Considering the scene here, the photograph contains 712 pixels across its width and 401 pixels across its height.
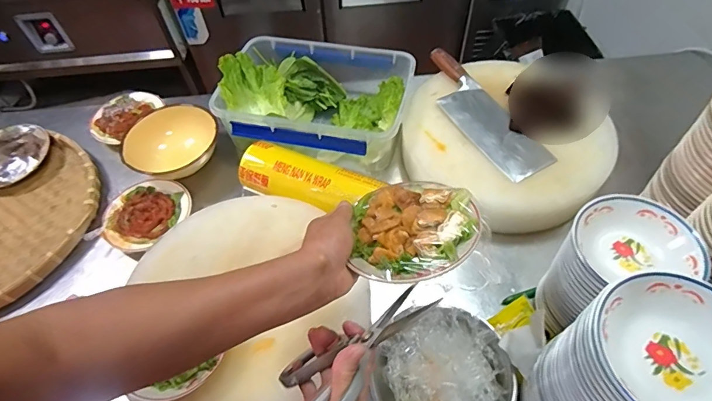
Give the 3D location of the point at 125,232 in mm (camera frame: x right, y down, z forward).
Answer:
(-376, 53, 701)

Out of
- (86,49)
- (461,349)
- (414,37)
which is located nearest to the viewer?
(461,349)

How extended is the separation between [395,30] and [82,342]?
152.0 cm

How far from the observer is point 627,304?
1.215 ft

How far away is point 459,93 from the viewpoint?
78.7cm

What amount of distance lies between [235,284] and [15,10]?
50.36 inches

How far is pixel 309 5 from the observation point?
1.414m

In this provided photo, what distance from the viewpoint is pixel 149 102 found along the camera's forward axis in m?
0.849

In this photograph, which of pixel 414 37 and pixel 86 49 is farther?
pixel 414 37

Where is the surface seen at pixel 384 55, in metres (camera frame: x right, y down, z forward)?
(0.055, -0.282, 0.836)

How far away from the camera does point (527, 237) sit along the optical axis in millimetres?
713

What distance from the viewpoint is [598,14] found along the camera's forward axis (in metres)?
1.375

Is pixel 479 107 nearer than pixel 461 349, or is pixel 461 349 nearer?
pixel 461 349

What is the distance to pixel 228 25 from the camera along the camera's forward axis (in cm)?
141.8

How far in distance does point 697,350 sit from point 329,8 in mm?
1367

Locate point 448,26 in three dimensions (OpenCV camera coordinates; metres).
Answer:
(0.334, -0.629, 1.546)

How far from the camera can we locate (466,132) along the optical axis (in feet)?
2.458

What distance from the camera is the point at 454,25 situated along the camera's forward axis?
154.2cm

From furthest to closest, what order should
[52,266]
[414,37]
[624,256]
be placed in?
[414,37] → [52,266] → [624,256]

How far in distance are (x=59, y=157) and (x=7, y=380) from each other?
649 mm

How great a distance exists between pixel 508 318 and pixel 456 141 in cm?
30.9

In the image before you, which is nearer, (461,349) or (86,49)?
(461,349)

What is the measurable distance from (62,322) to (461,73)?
724 millimetres
